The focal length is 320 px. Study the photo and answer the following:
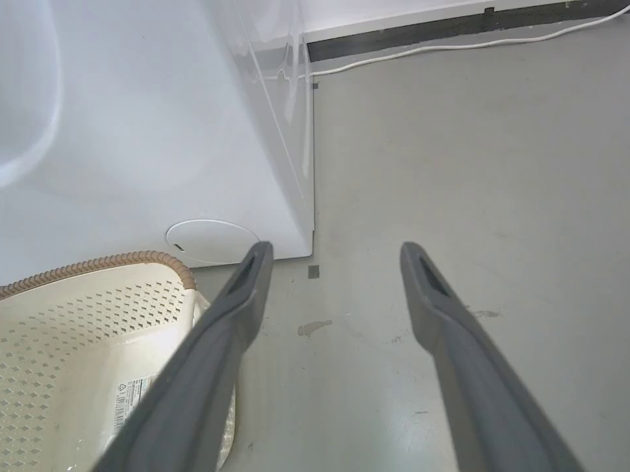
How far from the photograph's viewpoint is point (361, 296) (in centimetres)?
43.2

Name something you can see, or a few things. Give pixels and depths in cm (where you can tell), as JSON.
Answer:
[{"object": "washing machine", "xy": [106, 145], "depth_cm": 26.9}, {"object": "white cable", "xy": [466, 44]}]

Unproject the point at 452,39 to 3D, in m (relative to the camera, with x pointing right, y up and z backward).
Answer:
(0.300, 0.431, -0.677)

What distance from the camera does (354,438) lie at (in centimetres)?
34.9

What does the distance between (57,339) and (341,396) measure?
1.230ft

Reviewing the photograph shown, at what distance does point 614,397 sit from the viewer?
12.48 inches

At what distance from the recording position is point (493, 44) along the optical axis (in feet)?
2.128

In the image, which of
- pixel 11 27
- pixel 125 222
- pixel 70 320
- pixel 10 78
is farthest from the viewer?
pixel 70 320

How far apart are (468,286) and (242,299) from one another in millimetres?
399

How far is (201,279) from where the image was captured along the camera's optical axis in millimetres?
478

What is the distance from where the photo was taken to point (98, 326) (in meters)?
0.427

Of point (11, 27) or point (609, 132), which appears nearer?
point (11, 27)

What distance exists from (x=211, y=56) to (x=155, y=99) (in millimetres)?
58

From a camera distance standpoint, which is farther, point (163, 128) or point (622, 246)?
point (622, 246)

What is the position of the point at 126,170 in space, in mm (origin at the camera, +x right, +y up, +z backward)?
(-172, 60, -294)

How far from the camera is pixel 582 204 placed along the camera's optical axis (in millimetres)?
437

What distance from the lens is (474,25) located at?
2.165ft

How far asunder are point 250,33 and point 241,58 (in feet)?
0.139
